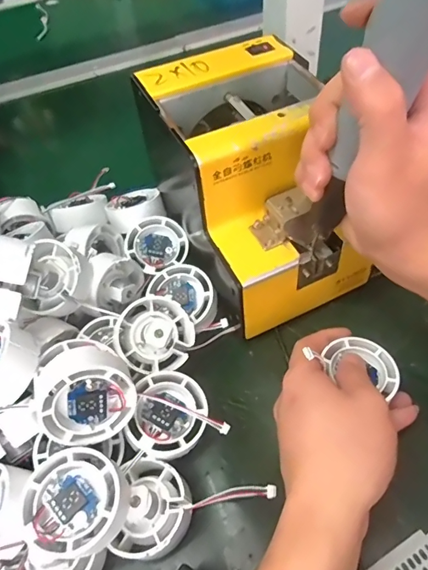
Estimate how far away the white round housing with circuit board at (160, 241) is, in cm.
38.7
